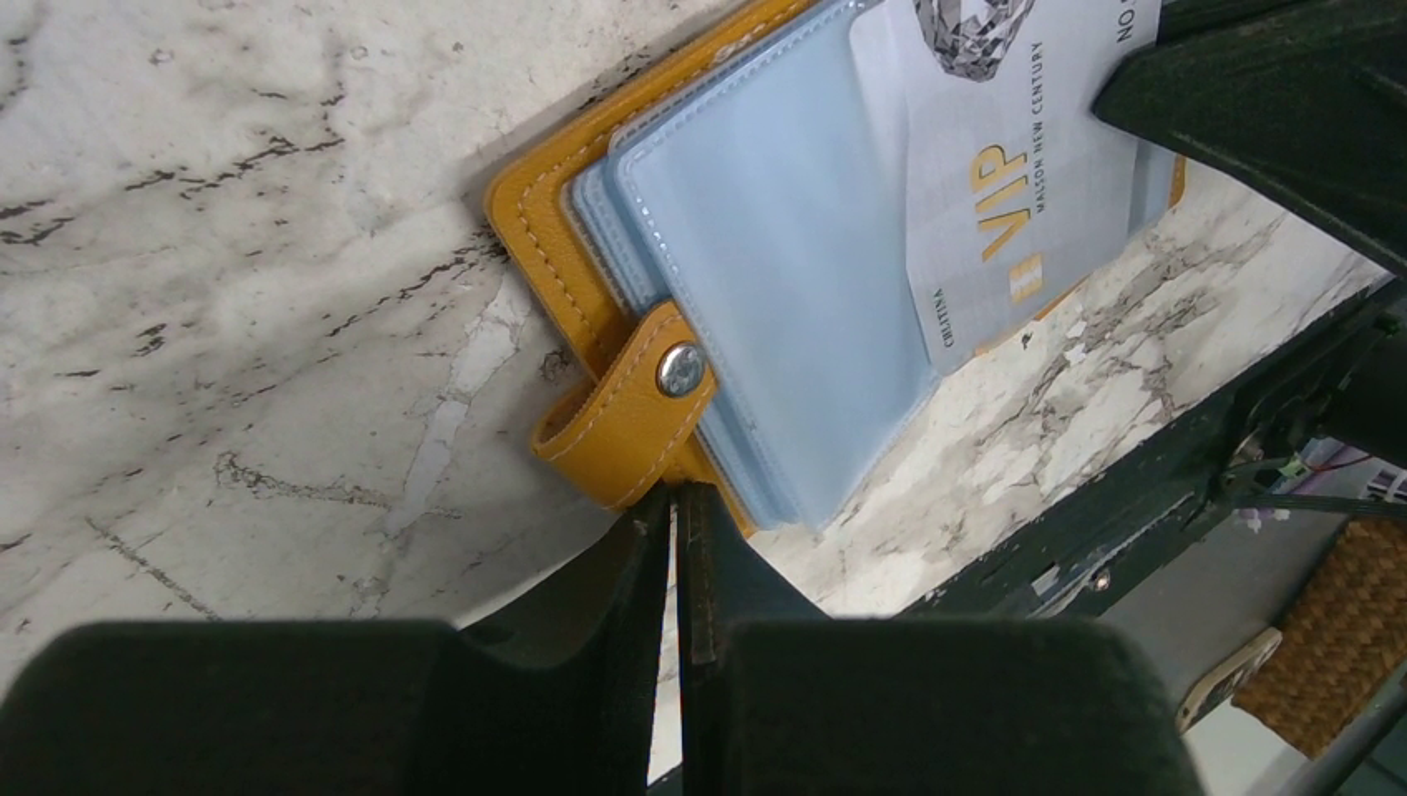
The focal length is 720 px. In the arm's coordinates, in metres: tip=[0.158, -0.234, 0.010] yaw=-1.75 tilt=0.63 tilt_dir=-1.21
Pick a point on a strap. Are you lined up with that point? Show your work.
Strap: at (613, 431)
Going straight down, the gripper lands at: (668, 489)
Offset right in the image ≈ -0.018 m
Offset up in the image ≈ 0.031 m
Image right, in the arm's axes = (cos(yaw), sin(yaw)) = (cos(-1.75), sin(-1.75)) = (-0.178, -0.984)
Image up, in the arm's axes = (-sin(yaw), cos(yaw)) = (0.984, -0.178)
Move = offset right × image right + offset up × image up = -0.018 × (-0.178, -0.984) + 0.031 × (0.984, -0.178) = (0.034, 0.012) m
Goal = tip + move = (0.158, -0.234) + (0.034, 0.012) = (0.192, -0.222) m
Distance to move = √(0.034² + 0.012²) = 0.036 m
Lined up (within 0.02 m)? 0.036 ≥ 0.02, so no
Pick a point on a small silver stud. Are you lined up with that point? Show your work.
Small silver stud: at (681, 364)
Going straight down, the gripper lands at: (668, 489)
Offset right in the image ≈ -0.005 m
Offset up in the image ≈ 0.041 m
Image right, in the arm's axes = (cos(yaw), sin(yaw)) = (cos(-1.75), sin(-1.75)) = (-0.178, -0.984)
Image up, in the arm's axes = (-sin(yaw), cos(yaw)) = (0.984, -0.178)
Move = offset right × image right + offset up × image up = -0.005 × (-0.178, -0.984) + 0.041 × (0.984, -0.178) = (0.041, -0.002) m
Goal = tip + move = (0.158, -0.234) + (0.041, -0.002) = (0.199, -0.236) m
Distance to move = √(0.041² + (-0.002)²) = 0.041 m
Lined up (within 0.02 m)? 0.041 ≥ 0.02, so no
